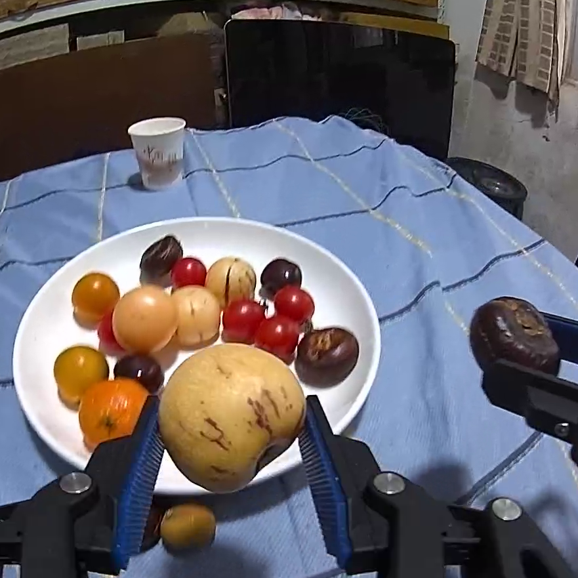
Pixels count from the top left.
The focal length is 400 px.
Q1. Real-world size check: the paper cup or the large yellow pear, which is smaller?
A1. the large yellow pear

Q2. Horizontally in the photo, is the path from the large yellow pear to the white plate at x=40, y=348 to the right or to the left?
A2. left

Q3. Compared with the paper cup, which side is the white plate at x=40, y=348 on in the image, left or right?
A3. left

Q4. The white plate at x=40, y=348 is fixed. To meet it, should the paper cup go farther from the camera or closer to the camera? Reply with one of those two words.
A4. closer

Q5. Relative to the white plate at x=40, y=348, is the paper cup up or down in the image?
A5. up

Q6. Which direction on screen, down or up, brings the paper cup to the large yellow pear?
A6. down

